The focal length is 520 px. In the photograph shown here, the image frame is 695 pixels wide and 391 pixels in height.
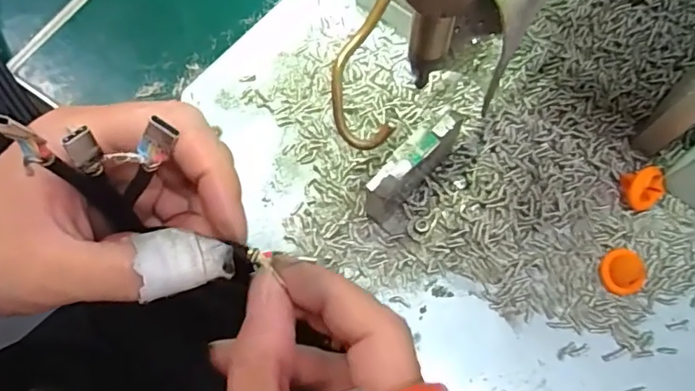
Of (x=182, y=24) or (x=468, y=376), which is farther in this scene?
(x=182, y=24)

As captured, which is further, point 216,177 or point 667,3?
point 667,3

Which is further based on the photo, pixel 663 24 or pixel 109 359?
pixel 109 359

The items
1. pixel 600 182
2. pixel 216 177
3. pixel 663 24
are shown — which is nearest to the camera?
pixel 216 177

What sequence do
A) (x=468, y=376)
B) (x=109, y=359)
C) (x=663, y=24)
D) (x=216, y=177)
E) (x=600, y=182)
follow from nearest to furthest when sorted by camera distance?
(x=216, y=177) → (x=468, y=376) → (x=600, y=182) → (x=663, y=24) → (x=109, y=359)

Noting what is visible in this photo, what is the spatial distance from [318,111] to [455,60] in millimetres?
92

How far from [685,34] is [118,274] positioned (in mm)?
287

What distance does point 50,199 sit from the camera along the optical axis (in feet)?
0.535

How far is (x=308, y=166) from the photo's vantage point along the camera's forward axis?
0.840 ft

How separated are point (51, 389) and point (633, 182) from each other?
372 millimetres

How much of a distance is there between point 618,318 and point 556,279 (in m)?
0.031

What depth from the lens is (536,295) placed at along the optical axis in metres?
0.232

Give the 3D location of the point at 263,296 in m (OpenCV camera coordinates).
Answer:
(-0.026, 0.031, 0.160)

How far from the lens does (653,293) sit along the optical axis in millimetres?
231

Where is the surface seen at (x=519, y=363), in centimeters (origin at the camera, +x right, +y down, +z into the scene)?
(7.4, 7.2, 22.4)

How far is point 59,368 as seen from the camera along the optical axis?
0.370 m

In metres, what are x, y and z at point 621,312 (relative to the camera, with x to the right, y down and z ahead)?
(0.120, 0.051, 0.228)

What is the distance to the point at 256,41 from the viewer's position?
0.281 metres

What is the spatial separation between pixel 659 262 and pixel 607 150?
2.22 inches

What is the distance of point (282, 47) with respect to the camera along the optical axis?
0.913 feet

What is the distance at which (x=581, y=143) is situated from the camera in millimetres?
252

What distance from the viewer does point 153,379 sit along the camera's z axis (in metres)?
0.370
